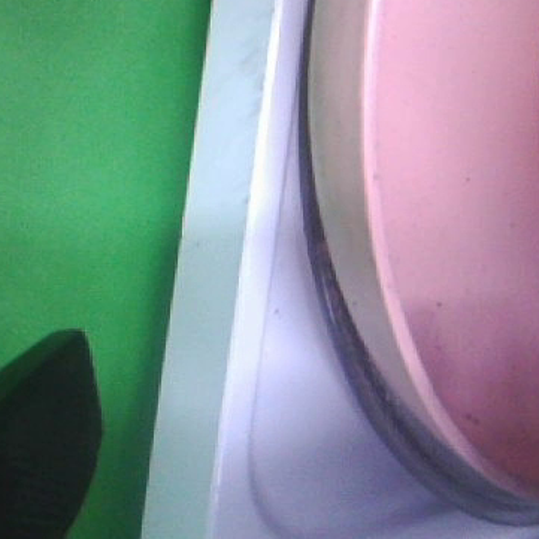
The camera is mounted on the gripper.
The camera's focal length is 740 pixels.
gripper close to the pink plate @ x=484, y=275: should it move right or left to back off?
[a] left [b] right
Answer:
[a]
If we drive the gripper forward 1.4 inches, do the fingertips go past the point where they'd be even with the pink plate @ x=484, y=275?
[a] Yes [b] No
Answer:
[b]
